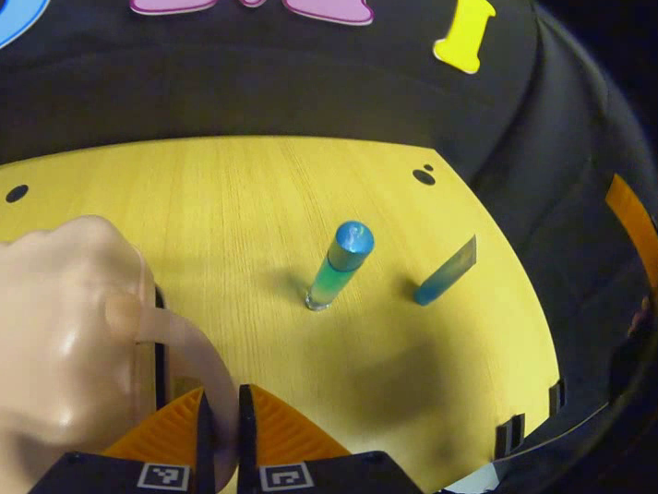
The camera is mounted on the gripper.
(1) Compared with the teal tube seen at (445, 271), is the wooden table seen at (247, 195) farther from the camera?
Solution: yep
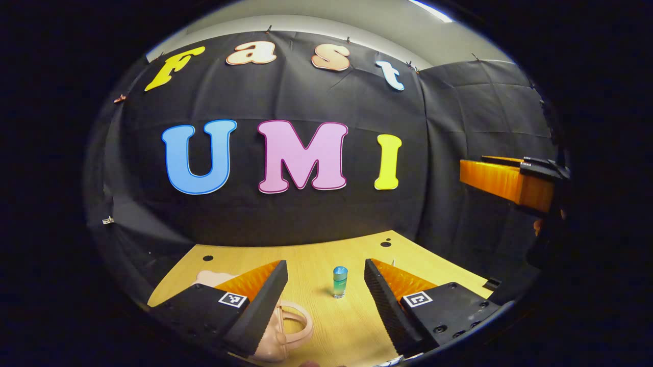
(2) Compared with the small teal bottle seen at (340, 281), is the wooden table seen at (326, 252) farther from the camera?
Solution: yep
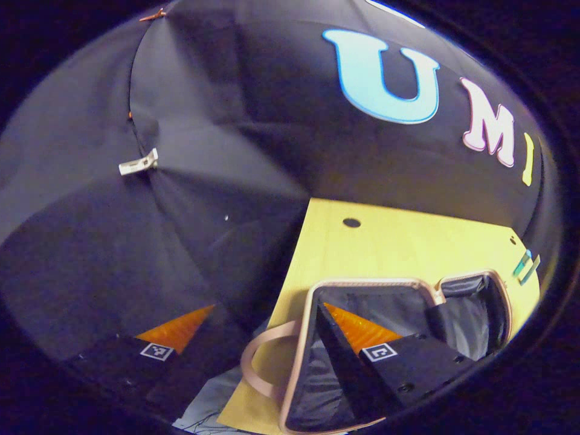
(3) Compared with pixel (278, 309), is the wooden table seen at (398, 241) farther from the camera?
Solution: yep
